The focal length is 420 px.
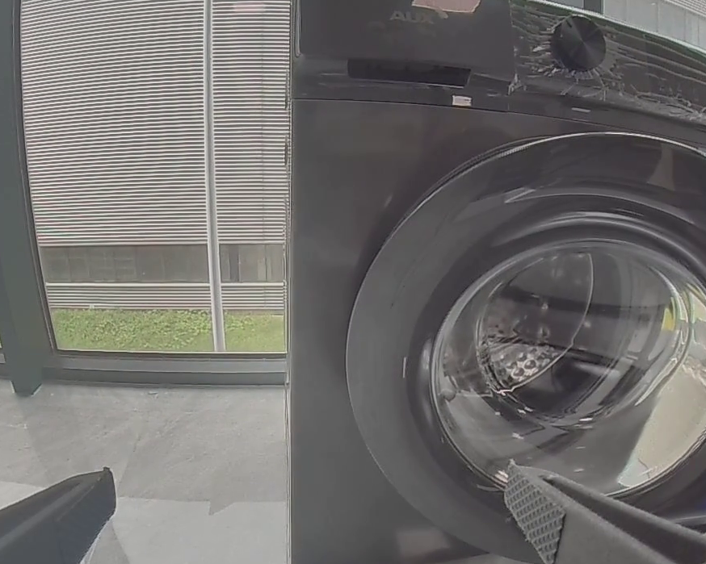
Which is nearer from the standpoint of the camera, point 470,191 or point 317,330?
point 470,191

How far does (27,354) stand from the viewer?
0.924 metres

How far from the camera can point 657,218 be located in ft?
1.410

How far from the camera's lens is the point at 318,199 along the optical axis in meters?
0.394

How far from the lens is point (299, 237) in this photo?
1.325ft

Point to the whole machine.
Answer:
[496,260]

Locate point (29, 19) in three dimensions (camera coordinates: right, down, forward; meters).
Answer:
(-0.796, -0.663, 0.745)

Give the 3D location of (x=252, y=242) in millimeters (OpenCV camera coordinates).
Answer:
(-258, -102, 1055)

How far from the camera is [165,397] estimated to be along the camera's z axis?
3.385ft

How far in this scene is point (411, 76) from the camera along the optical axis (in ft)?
1.192

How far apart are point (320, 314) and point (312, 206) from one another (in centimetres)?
11.3

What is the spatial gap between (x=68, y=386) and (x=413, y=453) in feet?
3.374

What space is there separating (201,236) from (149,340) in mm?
355

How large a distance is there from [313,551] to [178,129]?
934mm

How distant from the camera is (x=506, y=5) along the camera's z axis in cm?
35.7

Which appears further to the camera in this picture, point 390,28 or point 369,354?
point 369,354

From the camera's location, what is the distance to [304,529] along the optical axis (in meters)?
0.555

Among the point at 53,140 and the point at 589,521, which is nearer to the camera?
the point at 589,521
